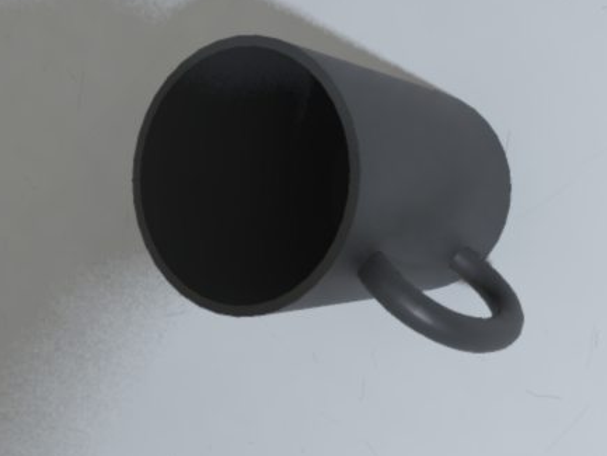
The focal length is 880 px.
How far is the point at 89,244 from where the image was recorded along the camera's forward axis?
0.425 m

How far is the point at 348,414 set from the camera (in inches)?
13.72

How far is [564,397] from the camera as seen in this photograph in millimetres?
302

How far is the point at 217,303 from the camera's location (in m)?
0.242

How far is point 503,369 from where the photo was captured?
1.030 feet

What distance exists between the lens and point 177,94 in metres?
0.256

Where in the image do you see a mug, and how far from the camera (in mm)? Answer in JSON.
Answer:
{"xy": [282, 191], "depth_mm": 320}

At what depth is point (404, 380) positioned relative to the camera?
0.335 metres

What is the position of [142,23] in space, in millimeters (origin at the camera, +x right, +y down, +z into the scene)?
(-75, -95, 407)

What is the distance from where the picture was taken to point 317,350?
1.168 ft
